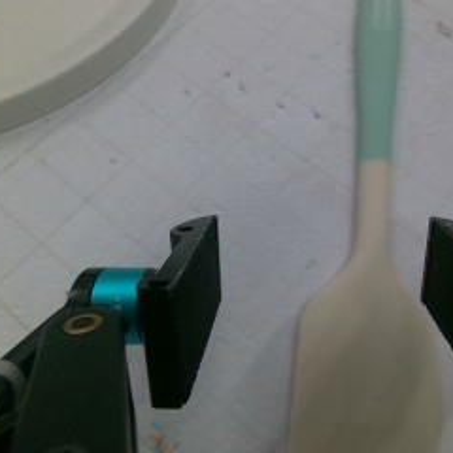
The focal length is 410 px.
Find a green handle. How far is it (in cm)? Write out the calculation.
Pixel: (378, 23)
Edge pixels: (356, 80), (398, 81)
Apparent span = sqrt((398 - 356)^2 + (81 - 80)^2) = 42 px
Real span ≈ 1.6 cm
Depth = focal length * real span / apparent span = 410 * 1.6 / 42 = 15.6 cm
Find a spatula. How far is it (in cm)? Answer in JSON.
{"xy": [367, 399], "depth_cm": 11.6}
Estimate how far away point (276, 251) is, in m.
0.133
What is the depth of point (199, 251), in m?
0.084
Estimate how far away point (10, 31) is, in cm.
14.9
